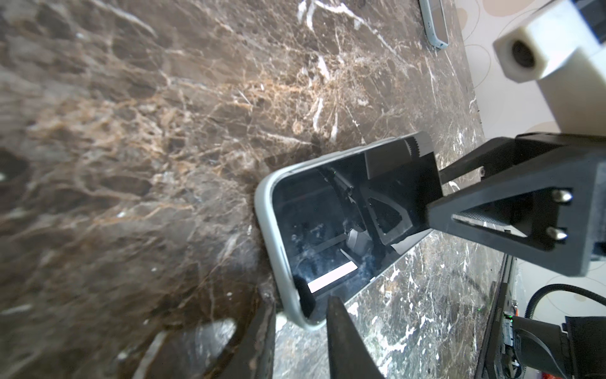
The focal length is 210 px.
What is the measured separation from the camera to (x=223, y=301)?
0.287ft

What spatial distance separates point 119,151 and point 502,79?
71.5 cm

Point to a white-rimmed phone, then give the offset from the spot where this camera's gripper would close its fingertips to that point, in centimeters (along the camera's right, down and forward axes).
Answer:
(435, 22), offset (19.9, -27.8, 21.5)

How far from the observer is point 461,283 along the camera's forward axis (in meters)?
0.269

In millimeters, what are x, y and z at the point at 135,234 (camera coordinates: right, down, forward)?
(-56, 14, 72)

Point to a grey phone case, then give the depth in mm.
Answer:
(272,236), 96 mm

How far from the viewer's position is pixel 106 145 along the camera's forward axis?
7.1cm

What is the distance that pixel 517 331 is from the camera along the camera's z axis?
0.316m

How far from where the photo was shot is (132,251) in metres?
0.071

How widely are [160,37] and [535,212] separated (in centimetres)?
21.8

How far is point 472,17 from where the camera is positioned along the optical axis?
1.660 feet

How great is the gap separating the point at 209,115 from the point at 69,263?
0.216ft

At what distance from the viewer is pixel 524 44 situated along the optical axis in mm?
121

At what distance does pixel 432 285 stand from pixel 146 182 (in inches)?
9.92

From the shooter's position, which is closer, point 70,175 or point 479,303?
point 70,175

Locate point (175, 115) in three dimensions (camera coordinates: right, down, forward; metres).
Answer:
(-0.050, -0.028, 0.085)

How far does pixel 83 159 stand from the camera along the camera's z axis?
6.7 centimetres

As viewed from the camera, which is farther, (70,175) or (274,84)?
(274,84)

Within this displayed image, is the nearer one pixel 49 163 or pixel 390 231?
pixel 49 163
